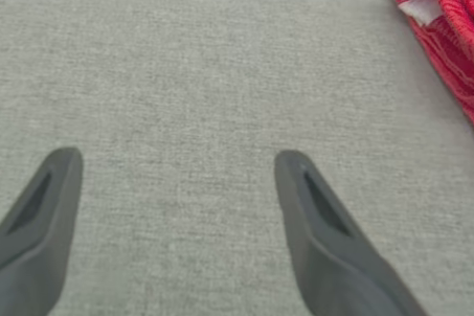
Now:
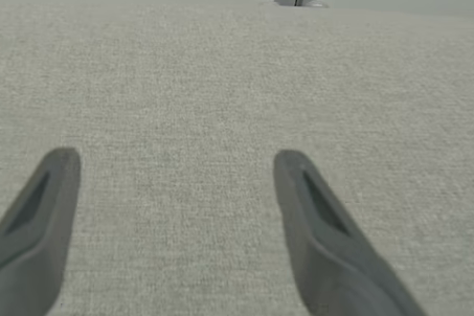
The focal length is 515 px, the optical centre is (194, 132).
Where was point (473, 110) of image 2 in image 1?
out of view
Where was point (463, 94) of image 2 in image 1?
out of view
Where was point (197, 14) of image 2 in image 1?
out of view
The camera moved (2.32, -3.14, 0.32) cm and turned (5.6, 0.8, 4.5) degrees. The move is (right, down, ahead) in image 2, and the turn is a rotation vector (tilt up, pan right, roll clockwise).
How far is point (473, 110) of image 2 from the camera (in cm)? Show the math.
Same point in image 1: out of view, so can't triangulate
Depth ≈ 27.3 cm
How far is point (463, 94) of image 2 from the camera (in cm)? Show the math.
Same point in image 1: out of view, so can't triangulate
Depth ≈ 28.6 cm
